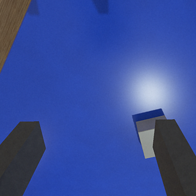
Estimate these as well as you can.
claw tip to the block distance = 0.161 metres
